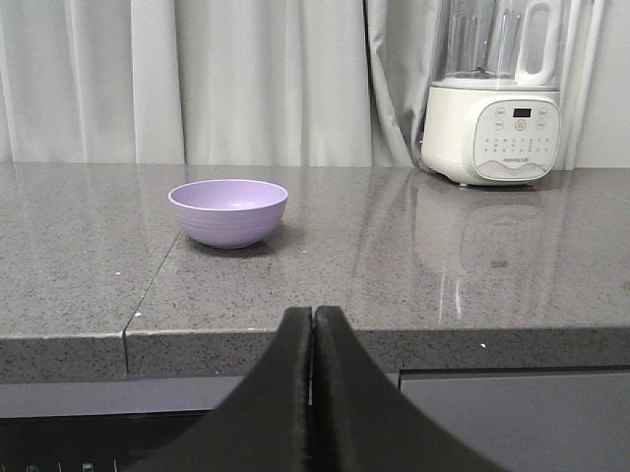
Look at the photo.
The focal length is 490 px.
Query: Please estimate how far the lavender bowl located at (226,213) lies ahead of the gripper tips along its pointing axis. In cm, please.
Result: Approx. 37.1 cm.
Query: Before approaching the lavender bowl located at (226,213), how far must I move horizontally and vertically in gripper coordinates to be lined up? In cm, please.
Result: Left: 8.7 cm and down: 10.4 cm.
